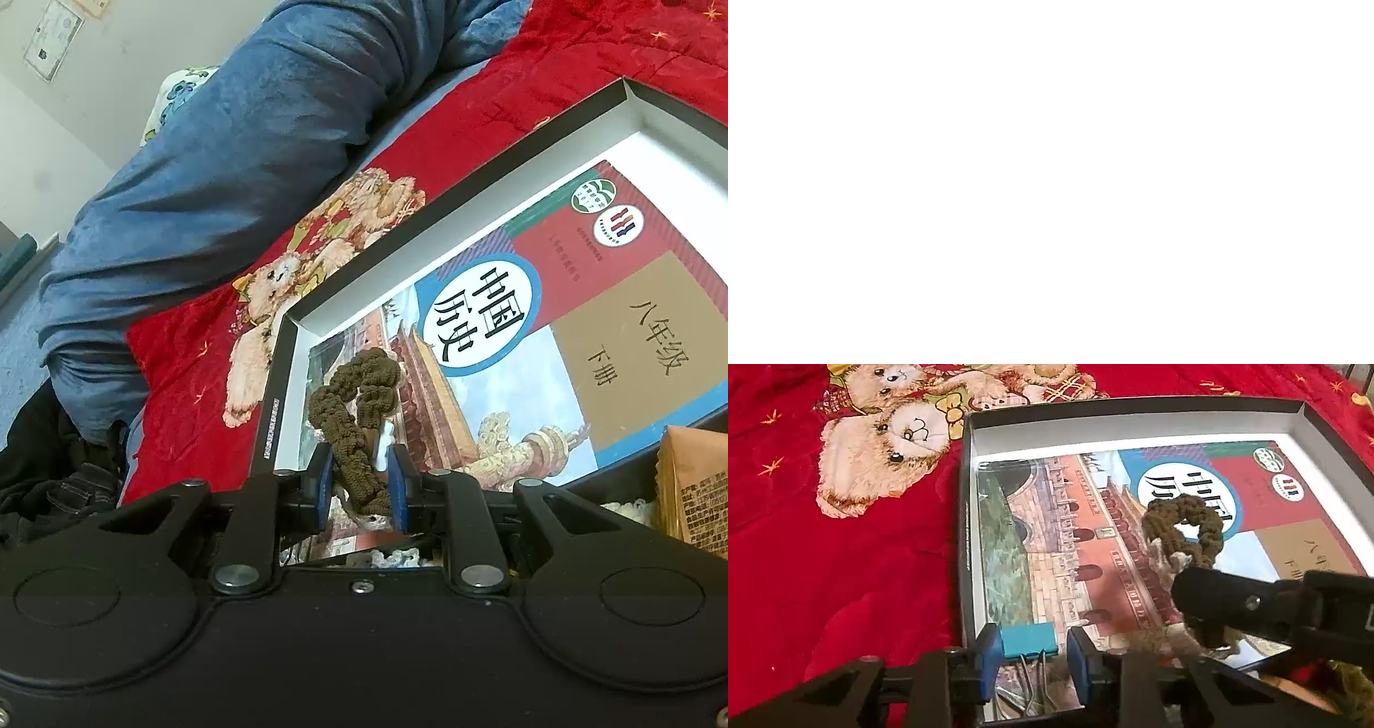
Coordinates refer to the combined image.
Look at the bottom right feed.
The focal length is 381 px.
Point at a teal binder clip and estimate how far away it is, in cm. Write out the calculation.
Pixel: (1028, 642)
Opposite edges: (1027, 623), (1030, 657)
Size in pixels = √((1030 - 1027)² + (657 - 623)²) = 34 px
Physical size ≈ 1.6 cm
Distance = focal length × physical size / size in pixels = 381 × 1.6 / 34 = 17.9 cm
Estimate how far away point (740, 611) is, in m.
0.19
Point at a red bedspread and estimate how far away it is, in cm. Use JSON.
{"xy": [787, 574], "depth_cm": 21.1}
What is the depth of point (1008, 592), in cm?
20.7
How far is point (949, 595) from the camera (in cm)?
20.6
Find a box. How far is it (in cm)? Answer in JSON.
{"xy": [1144, 414], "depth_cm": 28.0}
